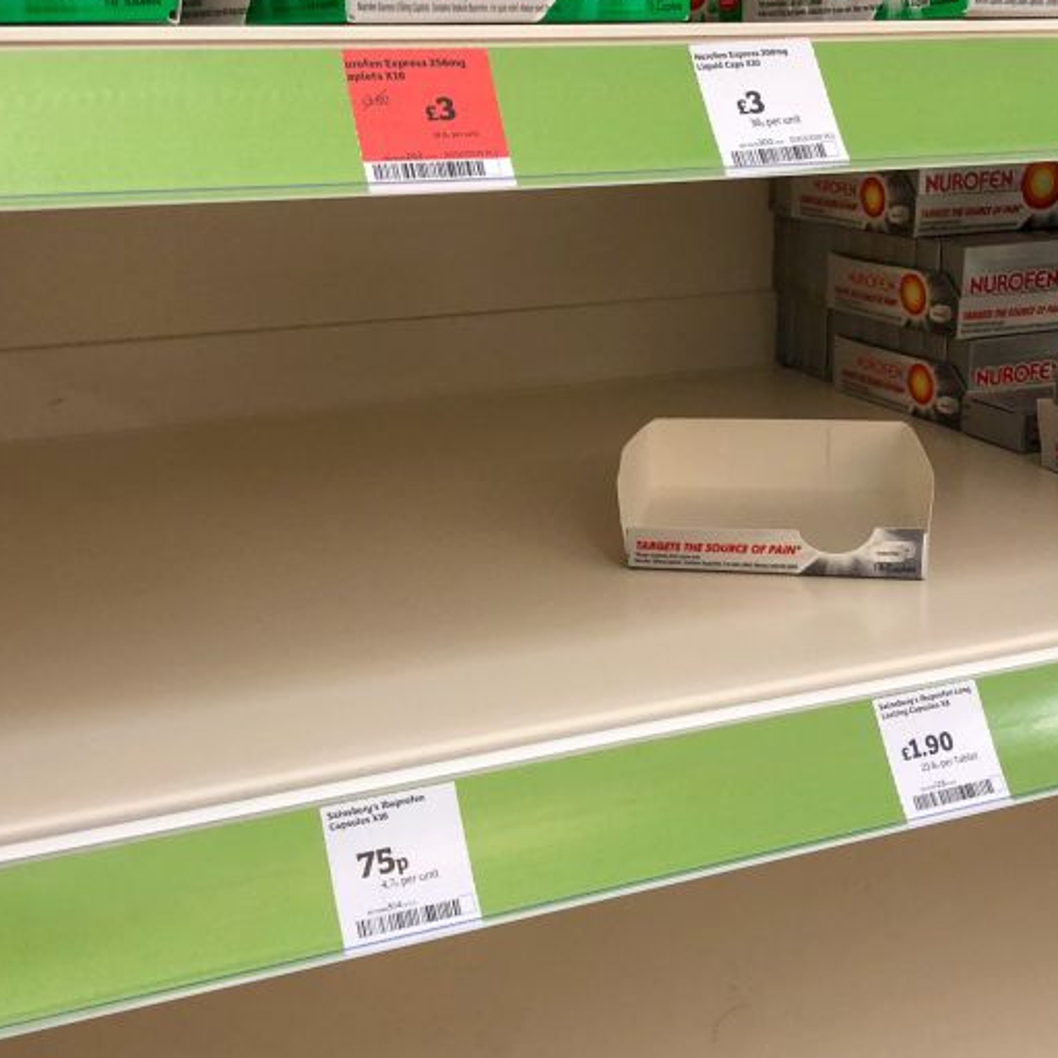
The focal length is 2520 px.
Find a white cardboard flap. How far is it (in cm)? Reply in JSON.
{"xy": [775, 499], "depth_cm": 104.8}
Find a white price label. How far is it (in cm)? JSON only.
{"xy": [399, 866], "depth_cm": 74.4}
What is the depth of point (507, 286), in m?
1.25
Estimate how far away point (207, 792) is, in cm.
74.2
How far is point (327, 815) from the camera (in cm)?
74.6
